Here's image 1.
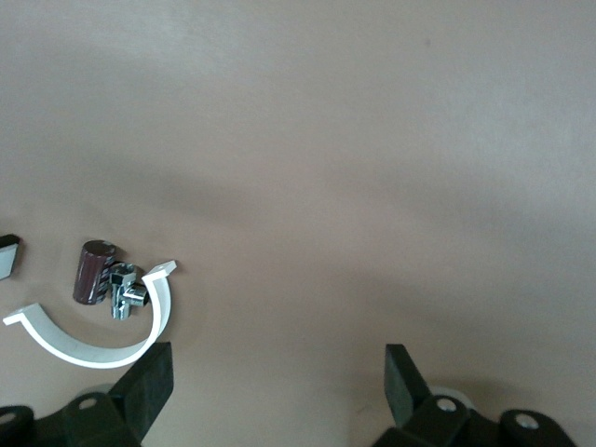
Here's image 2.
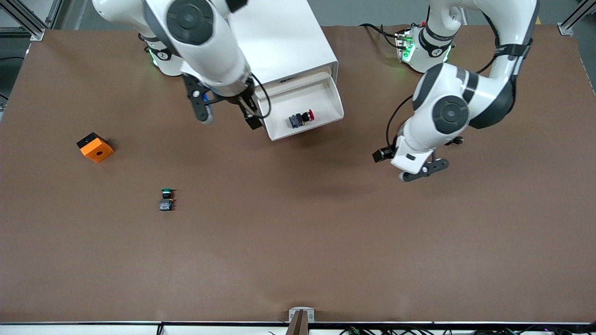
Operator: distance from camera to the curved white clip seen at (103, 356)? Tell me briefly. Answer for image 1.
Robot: Around 0.399 metres.
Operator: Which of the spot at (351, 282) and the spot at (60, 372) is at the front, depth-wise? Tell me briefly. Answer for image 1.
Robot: The nearer one is the spot at (351, 282).
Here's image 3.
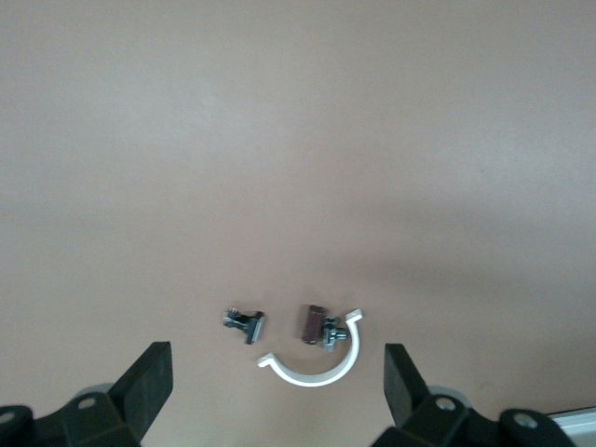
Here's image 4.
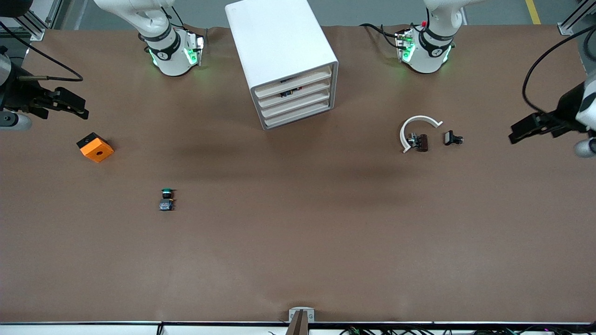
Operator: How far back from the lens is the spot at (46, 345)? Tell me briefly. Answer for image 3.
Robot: Looks like 0.652 metres.
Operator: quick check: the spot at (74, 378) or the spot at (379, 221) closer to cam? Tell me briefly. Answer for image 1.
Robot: The nearer one is the spot at (379, 221).
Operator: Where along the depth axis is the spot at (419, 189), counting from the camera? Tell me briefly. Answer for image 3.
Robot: The spot at (419, 189) sits about 0.585 metres away.
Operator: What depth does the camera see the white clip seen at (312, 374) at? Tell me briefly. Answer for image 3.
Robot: Roughly 0.650 metres.
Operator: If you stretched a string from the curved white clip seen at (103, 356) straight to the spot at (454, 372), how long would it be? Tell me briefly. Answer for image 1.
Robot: Roughly 0.387 metres.
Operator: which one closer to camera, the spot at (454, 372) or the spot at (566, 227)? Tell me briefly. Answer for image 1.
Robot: The spot at (566, 227) is nearer.
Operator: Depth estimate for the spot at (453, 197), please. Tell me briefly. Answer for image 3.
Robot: It's 0.586 metres away.
